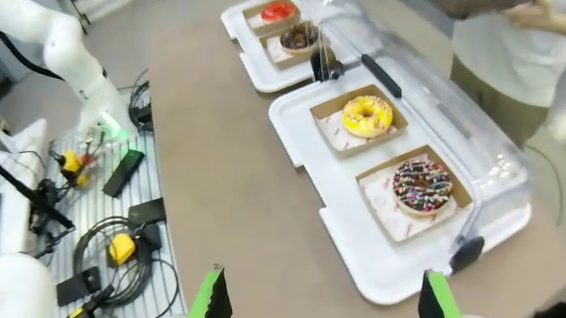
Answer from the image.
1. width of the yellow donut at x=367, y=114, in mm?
It's about 91mm across.
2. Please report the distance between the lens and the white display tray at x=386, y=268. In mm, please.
It's roughly 493mm from the lens.
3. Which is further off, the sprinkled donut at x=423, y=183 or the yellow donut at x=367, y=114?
I'd go with the yellow donut.
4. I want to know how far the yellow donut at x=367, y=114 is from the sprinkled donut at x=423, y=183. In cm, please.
Looks like 18.8cm.
